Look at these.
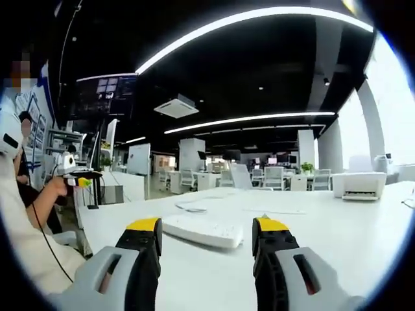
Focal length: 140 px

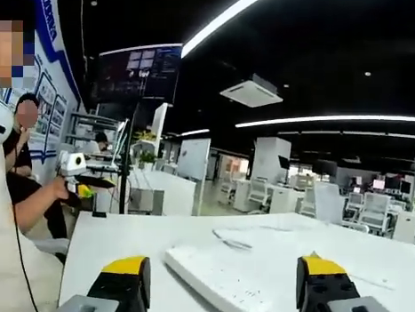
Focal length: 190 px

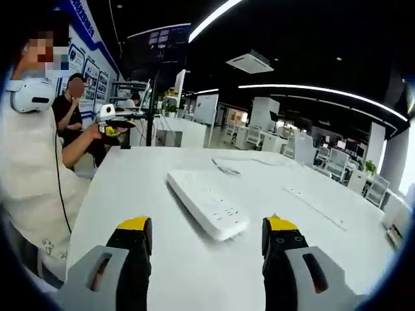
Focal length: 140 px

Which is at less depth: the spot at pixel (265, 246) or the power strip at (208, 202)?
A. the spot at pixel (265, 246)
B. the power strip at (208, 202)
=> A
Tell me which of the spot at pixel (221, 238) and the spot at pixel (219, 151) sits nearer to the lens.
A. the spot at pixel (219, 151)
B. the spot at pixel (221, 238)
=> B
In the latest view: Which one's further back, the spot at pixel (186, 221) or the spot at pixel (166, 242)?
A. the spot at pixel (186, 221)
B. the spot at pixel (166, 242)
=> A
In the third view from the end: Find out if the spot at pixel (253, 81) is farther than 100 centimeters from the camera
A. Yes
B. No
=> A
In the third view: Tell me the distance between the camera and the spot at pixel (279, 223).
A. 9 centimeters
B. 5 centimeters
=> A
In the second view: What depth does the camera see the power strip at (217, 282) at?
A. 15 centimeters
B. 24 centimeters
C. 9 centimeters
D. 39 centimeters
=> B
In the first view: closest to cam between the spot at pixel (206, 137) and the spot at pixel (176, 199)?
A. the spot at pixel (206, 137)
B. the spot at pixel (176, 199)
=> B
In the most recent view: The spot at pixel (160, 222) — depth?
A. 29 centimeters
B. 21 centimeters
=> B
